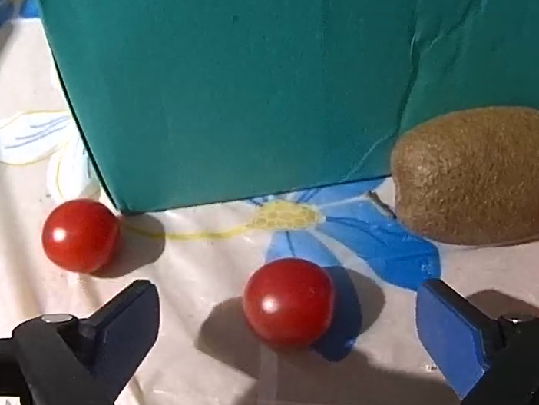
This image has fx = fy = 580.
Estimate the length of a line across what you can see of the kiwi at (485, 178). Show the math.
True span ≈ 4.4 cm
Edges: (478, 108), (492, 242)
Span in the image = sqrt((492 - 478)^2 + (242 - 108)^2) = 135 px
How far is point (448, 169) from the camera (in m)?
0.168
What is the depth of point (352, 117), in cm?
18.5
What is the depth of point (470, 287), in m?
0.178
